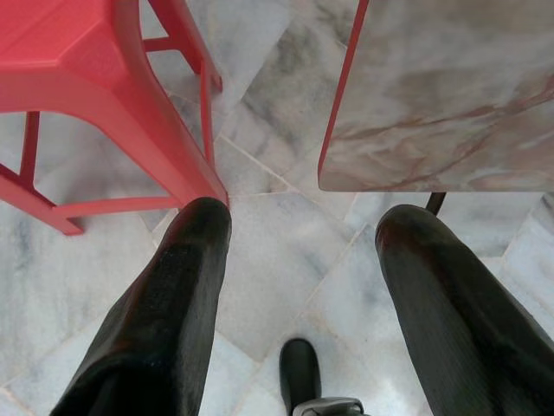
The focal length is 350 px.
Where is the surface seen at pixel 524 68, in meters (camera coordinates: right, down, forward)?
(0.169, -0.096, 0.238)

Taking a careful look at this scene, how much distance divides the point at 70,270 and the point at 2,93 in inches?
18.66

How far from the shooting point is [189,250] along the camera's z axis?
2.82 inches

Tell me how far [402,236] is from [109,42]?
318 mm

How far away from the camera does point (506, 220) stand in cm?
70.8

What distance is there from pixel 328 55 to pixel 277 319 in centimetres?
58.7

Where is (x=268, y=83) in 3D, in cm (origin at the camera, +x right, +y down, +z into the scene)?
(-2.3, -28.1, 78.2)

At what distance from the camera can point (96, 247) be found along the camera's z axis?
27.32 inches

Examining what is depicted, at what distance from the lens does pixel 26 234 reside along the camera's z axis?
27.66 inches

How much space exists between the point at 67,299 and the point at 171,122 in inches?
18.12

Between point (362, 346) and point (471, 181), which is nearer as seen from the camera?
point (471, 181)

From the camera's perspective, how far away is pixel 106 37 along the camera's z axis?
30.0cm

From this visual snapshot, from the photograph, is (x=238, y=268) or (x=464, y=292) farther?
(x=238, y=268)

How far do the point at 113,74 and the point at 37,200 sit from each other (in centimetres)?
34.5

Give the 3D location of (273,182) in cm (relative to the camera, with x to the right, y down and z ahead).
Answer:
(-1.0, -5.5, 72.4)

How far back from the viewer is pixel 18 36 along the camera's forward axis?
28.4cm

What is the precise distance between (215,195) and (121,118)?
280 mm

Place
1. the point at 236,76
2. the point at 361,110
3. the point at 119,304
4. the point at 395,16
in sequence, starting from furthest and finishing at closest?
the point at 236,76 → the point at 361,110 → the point at 395,16 → the point at 119,304

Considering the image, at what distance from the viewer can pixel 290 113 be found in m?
0.759

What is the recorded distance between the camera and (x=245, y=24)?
0.827 metres

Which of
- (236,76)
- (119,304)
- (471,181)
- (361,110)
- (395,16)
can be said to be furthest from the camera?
(236,76)

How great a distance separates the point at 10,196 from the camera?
0.519 meters

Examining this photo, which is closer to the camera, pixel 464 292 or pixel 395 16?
pixel 464 292
